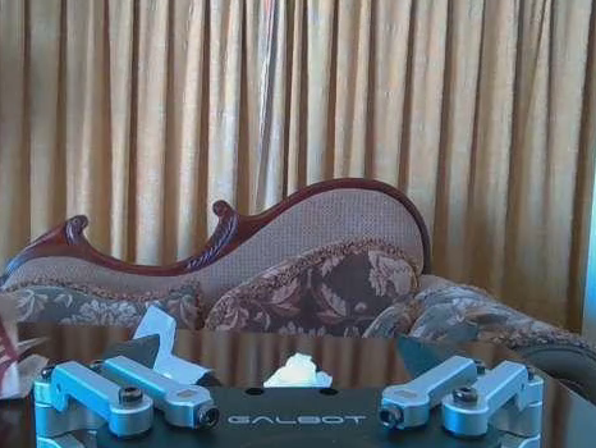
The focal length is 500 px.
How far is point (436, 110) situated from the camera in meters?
2.522

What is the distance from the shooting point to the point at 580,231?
2.574 meters

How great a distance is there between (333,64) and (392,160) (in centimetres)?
55.5

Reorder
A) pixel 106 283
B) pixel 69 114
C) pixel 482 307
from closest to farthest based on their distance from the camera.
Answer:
pixel 482 307, pixel 106 283, pixel 69 114

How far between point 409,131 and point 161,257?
1.386 m

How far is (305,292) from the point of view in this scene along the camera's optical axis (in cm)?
167.8

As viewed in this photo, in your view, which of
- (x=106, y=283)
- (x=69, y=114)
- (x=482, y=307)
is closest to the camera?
(x=482, y=307)

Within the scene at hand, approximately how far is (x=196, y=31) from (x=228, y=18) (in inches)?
6.51

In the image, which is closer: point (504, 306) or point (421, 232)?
point (504, 306)

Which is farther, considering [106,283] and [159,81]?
[159,81]

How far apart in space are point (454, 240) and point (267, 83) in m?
1.209

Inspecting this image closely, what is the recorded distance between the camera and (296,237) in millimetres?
1891

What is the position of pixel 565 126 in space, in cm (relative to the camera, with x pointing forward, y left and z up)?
(257.6, -131.6, 48.3)

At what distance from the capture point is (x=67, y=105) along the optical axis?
7.764ft

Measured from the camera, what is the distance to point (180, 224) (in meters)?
2.447

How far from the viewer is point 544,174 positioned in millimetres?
2607

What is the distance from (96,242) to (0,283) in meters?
0.600

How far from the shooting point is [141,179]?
240.9 centimetres

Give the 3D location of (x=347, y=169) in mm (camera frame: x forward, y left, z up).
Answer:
(2531, -242, 272)

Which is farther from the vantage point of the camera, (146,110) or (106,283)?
(146,110)

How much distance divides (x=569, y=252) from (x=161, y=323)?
2498 mm

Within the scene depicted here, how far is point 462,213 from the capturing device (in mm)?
2580

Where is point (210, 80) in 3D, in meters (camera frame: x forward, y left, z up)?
(2.410, 0.426, 0.700)
